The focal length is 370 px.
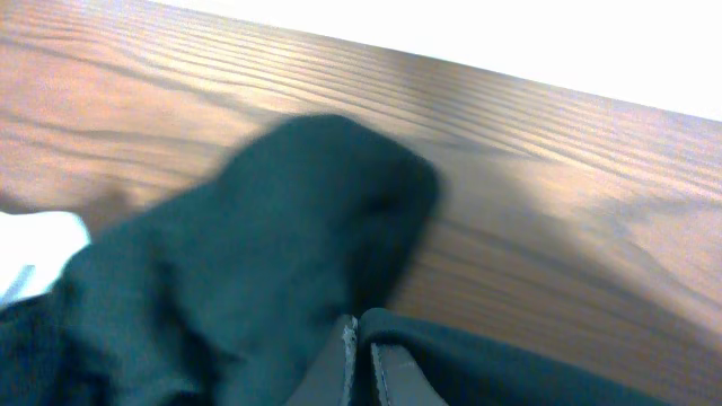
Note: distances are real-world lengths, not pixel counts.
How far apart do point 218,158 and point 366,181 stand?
0.118 m

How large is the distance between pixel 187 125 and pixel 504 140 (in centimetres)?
23.7

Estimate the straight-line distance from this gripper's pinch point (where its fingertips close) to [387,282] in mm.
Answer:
130

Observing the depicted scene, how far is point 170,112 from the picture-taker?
0.934ft

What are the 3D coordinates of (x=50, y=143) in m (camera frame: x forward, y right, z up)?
(0.281, -0.243, 0.046)

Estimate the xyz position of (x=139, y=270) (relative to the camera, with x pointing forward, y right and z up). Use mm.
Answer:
(193, -119, -36)

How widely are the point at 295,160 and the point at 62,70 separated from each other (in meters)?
0.241

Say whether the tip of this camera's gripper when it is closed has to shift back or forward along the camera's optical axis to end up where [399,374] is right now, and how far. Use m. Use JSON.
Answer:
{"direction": "back", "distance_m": 0.033}

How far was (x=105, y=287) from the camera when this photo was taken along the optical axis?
19.3 centimetres

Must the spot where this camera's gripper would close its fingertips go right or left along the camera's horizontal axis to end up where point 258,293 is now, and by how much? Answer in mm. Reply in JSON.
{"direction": "left", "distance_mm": 57}

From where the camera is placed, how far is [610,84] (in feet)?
0.850

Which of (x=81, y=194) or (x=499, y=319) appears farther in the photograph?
(x=81, y=194)

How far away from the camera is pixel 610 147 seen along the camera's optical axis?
0.255 m

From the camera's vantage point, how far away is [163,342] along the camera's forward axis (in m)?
0.192

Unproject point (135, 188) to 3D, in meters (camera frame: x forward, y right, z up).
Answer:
(0.265, -0.166, 0.010)

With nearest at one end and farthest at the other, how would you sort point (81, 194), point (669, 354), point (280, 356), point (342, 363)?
point (342, 363) < point (280, 356) < point (669, 354) < point (81, 194)

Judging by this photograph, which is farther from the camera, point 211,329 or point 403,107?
point 403,107

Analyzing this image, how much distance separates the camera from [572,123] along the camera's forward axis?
263 mm

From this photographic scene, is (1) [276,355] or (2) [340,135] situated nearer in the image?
(1) [276,355]

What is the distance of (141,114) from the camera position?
28.6 centimetres

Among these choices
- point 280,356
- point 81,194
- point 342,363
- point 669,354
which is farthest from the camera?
point 81,194

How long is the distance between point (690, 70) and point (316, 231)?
25.9 centimetres

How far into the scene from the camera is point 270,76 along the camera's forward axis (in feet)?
0.953

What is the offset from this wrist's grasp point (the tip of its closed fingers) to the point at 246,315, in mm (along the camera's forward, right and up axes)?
(102, -62, -27)

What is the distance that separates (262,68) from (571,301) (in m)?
0.278

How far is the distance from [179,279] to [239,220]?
0.045 m

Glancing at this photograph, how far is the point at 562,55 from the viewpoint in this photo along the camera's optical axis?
0.823ft
